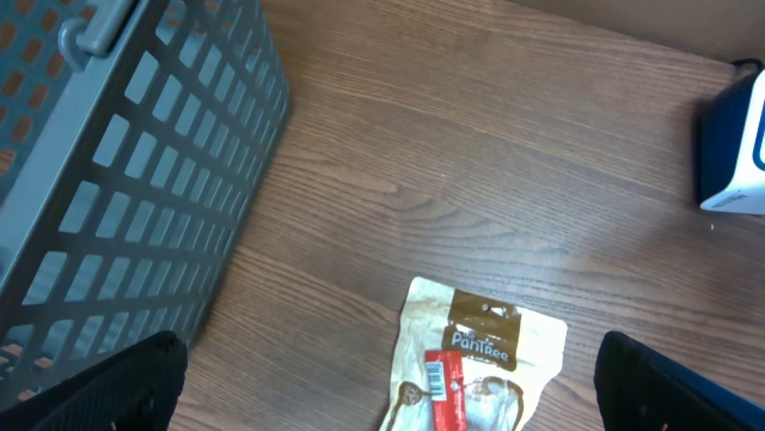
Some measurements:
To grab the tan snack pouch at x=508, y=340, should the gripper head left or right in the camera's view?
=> Right
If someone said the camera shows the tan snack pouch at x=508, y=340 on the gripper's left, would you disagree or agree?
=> Disagree
